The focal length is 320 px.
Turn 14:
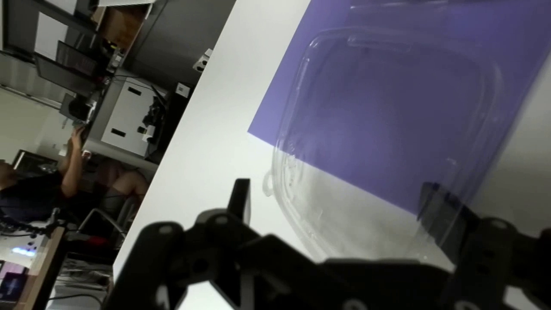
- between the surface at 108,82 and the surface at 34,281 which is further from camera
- The surface at 108,82
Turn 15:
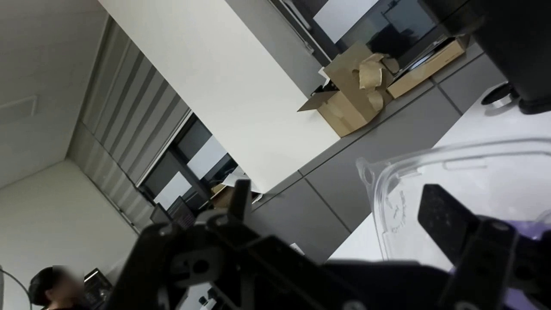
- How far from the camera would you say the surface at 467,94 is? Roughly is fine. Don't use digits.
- One hundred thirty-six centimetres
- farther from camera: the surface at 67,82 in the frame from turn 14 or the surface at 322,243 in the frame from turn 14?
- The surface at 67,82 in the frame from turn 14
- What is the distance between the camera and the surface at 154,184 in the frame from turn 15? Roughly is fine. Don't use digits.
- Four hundred ten centimetres
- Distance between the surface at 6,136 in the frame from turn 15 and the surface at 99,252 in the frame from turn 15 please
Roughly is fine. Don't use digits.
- One hundred ninety-six centimetres
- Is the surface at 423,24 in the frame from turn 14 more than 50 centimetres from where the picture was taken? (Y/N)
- N
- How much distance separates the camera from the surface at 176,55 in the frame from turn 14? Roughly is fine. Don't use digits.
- Two hundred twenty-seven centimetres
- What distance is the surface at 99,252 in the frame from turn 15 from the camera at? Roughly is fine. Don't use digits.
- Four hundred fifty-three centimetres
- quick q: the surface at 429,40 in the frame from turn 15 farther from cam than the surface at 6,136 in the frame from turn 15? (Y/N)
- N
